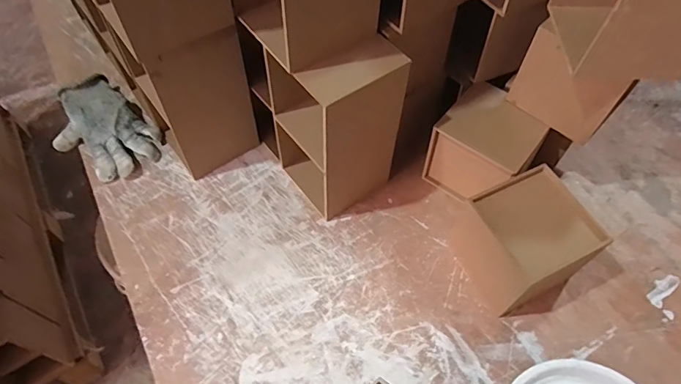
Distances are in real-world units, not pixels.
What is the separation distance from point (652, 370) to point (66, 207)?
1702mm

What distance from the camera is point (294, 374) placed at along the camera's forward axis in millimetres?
495

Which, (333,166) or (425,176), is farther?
(425,176)

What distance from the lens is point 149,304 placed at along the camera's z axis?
538 mm

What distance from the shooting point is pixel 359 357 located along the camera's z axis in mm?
505

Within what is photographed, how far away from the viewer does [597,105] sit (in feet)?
1.587

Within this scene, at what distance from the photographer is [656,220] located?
1.981 feet

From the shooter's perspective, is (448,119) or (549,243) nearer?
(549,243)

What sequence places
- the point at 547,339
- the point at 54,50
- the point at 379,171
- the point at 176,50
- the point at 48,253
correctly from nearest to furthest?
the point at 176,50
the point at 547,339
the point at 379,171
the point at 54,50
the point at 48,253

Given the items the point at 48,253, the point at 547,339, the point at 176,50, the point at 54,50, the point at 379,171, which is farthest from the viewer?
the point at 48,253

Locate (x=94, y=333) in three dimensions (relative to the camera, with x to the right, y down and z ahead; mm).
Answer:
(-680, 392, 1242)

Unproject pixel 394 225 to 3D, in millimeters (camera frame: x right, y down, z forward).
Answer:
(72, 44, 598)

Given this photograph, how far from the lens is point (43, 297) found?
109.7 centimetres

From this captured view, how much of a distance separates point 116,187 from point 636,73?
0.642 meters

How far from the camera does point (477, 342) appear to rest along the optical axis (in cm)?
51.7

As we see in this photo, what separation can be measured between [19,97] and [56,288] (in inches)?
36.96

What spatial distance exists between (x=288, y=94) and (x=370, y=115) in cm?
11.6

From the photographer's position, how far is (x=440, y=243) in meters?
0.585

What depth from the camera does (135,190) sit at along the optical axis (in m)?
0.630

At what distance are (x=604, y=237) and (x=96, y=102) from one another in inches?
27.15

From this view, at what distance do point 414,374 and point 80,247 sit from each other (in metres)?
1.164

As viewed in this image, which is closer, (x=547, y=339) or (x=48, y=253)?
(x=547, y=339)

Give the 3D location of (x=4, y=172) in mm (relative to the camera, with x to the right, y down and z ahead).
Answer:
(-906, -52, 1209)
